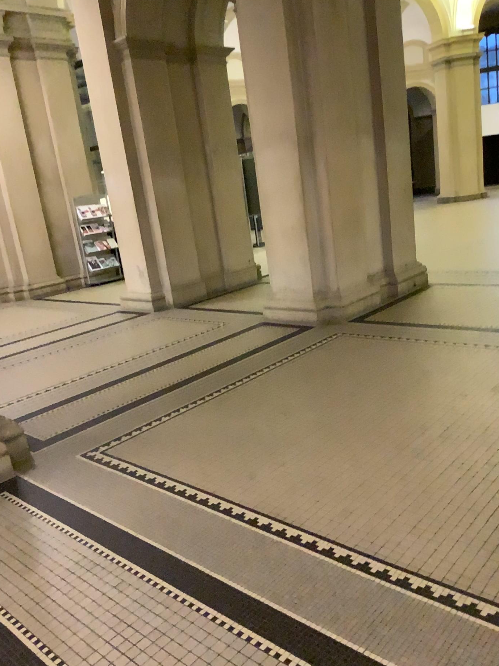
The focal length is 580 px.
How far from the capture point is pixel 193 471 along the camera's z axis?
3.03 m

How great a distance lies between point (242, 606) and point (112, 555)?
0.67 metres

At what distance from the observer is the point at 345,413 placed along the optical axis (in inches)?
136

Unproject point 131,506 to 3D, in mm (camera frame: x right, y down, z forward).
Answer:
(-560, 821, 2741)

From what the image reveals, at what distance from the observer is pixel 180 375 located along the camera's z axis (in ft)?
15.0

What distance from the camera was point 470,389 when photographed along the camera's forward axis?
3567 mm

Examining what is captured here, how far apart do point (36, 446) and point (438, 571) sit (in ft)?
8.34

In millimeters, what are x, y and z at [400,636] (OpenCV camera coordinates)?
(463, 932, 1774)

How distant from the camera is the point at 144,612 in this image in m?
2.04

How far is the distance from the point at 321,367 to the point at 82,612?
2.63m

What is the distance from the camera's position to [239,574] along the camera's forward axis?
2167mm

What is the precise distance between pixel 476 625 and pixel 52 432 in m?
2.83

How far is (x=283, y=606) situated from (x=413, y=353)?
108 inches

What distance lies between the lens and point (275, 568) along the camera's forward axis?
2174mm

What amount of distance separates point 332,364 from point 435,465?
1.69m

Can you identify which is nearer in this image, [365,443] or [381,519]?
[381,519]

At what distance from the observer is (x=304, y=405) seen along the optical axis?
145 inches

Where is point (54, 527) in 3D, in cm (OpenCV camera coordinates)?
(-89, 89, 265)

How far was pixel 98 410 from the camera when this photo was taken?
4.06 m
